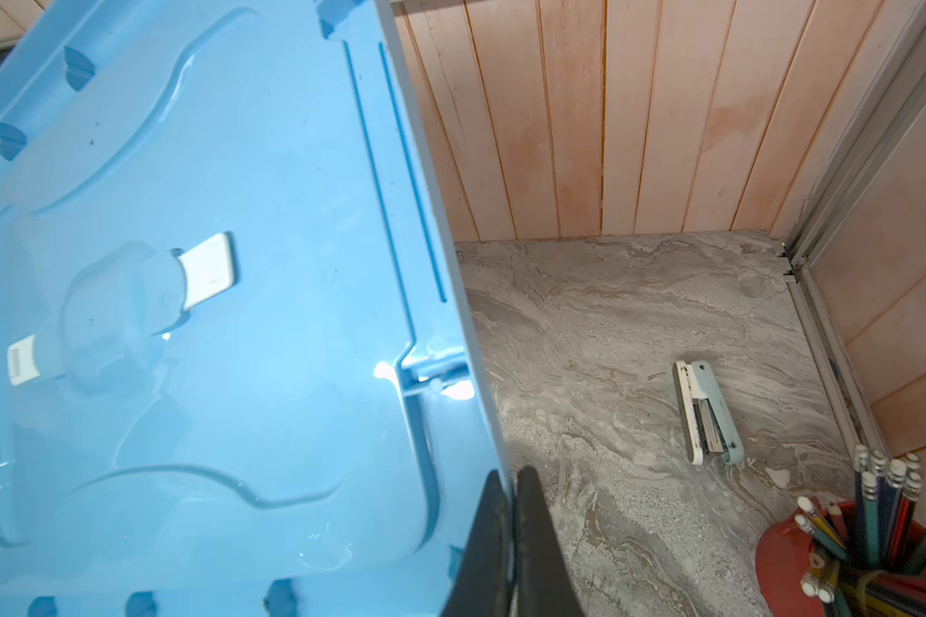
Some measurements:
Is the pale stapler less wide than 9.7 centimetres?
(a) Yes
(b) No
a
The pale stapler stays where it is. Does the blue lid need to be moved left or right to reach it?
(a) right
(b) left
a
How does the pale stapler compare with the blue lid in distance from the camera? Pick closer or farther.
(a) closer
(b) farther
b
